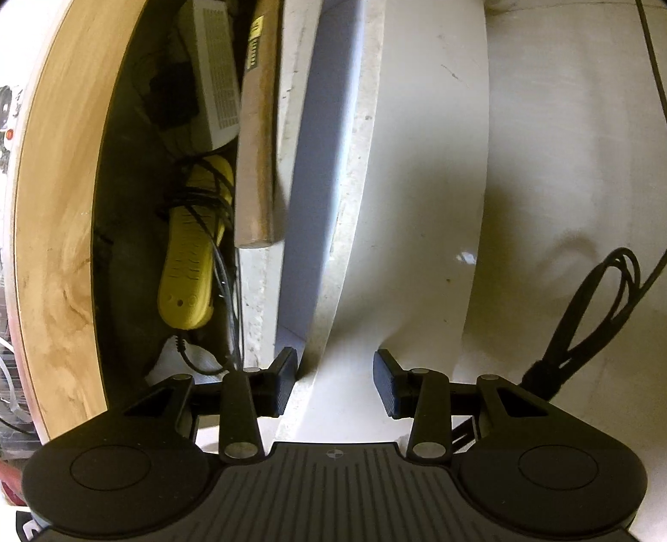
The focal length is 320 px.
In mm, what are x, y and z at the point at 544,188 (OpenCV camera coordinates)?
(185, -74, 231)

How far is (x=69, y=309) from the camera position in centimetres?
12.6

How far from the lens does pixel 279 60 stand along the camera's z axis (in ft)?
0.68

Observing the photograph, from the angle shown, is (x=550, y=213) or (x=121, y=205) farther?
(x=121, y=205)

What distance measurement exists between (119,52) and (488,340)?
1.184 feet

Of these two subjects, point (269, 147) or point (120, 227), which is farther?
point (120, 227)

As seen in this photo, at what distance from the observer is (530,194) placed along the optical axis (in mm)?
242

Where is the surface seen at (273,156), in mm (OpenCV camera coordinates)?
(-41, -79, 208)

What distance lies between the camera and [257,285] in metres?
0.23

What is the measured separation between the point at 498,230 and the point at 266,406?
26.1 centimetres

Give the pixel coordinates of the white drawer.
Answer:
(358, 174)

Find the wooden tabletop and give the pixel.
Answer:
(58,207)

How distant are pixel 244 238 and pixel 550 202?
24.9cm

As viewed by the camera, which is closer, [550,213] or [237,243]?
[237,243]

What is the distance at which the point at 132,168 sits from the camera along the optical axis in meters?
0.27

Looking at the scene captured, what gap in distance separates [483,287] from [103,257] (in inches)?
14.58

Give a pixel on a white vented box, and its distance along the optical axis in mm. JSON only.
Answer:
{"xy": [214, 75], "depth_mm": 221}

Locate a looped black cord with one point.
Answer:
(594, 319)

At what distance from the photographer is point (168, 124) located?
0.766ft

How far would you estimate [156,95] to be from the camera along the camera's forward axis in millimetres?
230

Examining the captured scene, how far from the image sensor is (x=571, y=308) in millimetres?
211

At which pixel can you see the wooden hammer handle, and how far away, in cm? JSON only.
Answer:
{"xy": [256, 135], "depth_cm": 19.5}
